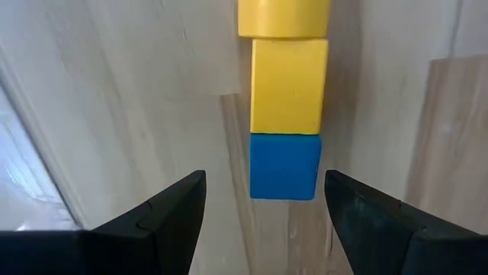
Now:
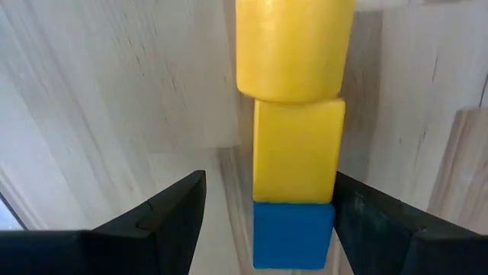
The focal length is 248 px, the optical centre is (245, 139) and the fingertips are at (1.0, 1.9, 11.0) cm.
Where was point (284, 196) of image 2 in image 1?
[277, 127]
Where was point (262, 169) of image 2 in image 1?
[258, 101]
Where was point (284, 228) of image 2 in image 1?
[276, 156]
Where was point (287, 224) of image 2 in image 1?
[280, 153]
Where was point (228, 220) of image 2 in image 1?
[229, 167]
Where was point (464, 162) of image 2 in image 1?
[442, 112]
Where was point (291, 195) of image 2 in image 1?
[283, 126]
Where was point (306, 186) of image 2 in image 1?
[296, 118]
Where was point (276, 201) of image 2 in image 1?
[270, 131]
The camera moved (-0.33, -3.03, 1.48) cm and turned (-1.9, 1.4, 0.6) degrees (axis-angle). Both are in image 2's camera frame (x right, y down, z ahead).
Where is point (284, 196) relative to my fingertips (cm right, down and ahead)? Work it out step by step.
Match in image 1: (277, 127)
Lens distortion: small
Without the rotation = (277, 127) rotated by (1.9, -1.4, -0.6) degrees = (271, 118)
Shift in y = 118 − 196 = -78 px
Pixels from centre = 118 − 139 = -21 px
Depth = (focal length × move down − pixels from centre × move ahead) / shift = (248 × (-3.03) − (-21) × 1.48) / (-78) = (-751.44 − (-31.08)) / (-78) = -720.36 / (-78) = 9.2 cm
Right of the camera = (x − centre x) × depth / focal length = (284 − 245) × 9.2 / 248 = 1.4 cm
Down from the camera = (y − centre y) × depth / focal length = (196 − 139) × 9.2 / 248 = 2.1 cm
From the fingertips = (right, down, depth) − fingertips = (1.4, 2.1, 9.2) − (1.0, 1.9, 11.0) = (0.4, 0.2, -1.8) cm
Would the fingertips close on that exact spot? yes
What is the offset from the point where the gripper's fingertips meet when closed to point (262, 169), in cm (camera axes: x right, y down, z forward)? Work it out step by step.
Match in image 1: (258, 101)
Lens distortion: small
Without the rotation = (258, 101) rotated by (1.9, -1.4, -0.6) degrees = (252, 92)
Shift in y = 92 − 169 = -77 px
Pixels from centre = 92 − 139 = -47 px
Depth = (focal length × move down − pixels from centre × move ahead) / shift = (248 × (-3.03) − (-47) × 1.48) / (-77) = (-751.44 − (-69.56)) / (-77) = -681.88 / (-77) = 8.9 cm
Right of the camera = (x − centre x) × depth / focal length = (262 − 245) × 8.9 / 248 = 0.6 cm
Down from the camera = (y − centre y) × depth / focal length = (169 − 139) × 8.9 / 248 = 1.1 cm
From the fingertips = (right, down, depth) − fingertips = (0.6, 1.1, 8.9) − (1.0, 1.9, 11.0) = (-0.4, -0.8, -2.1) cm
Would the fingertips close on that exact spot? maybe
